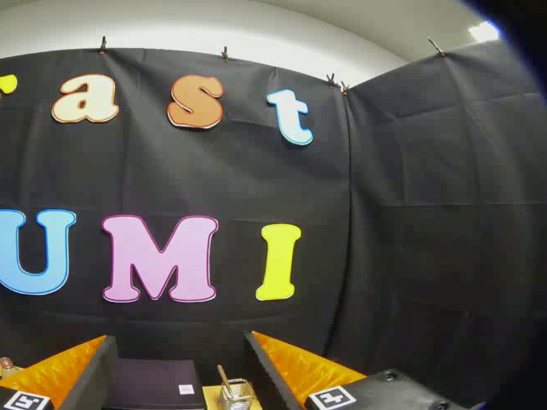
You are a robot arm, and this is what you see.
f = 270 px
[request] Distance, the surface at column 46, row 224 to the surface at column 216, row 121?
[reply] Around 68.8 cm.
[request] Find the depth of the surface at column 46, row 224.
[reply] Around 58.7 cm.
[request] What's the depth of the surface at column 352, row 288 in this frame?
[reply] Around 102.5 cm.
[request] Would you say the surface at column 22, row 258 is behind the surface at column 338, row 285, depth-wise, from the camera's view?
[reply] No.
